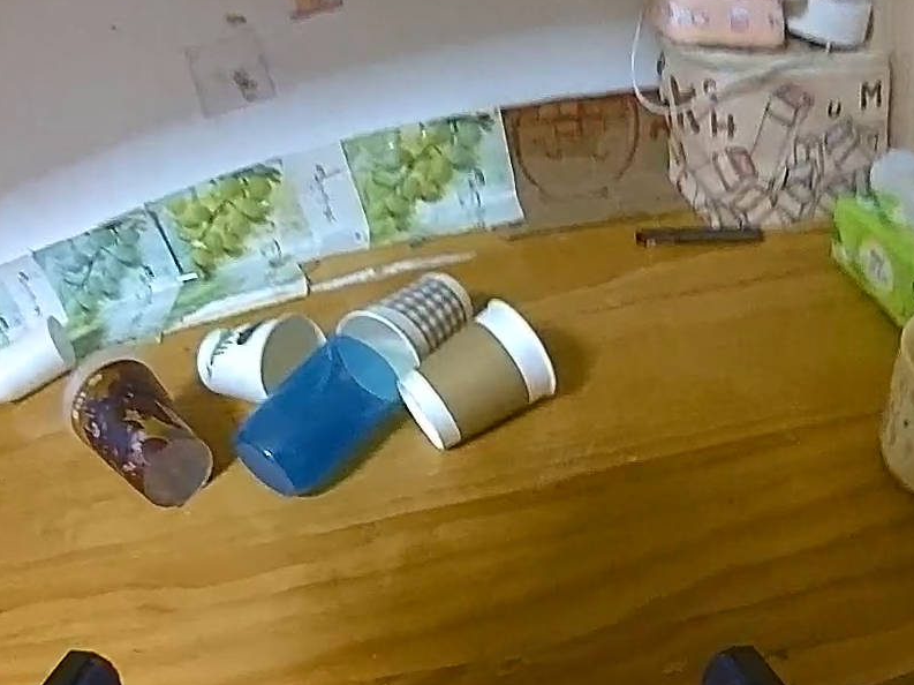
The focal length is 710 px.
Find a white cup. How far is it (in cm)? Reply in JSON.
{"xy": [246, 362], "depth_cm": 52.5}
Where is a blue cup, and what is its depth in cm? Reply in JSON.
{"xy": [310, 430], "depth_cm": 46.2}
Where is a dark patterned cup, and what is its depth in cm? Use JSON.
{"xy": [125, 414], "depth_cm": 47.9}
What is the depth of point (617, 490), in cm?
42.1
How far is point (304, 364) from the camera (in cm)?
48.6
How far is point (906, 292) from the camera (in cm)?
41.5
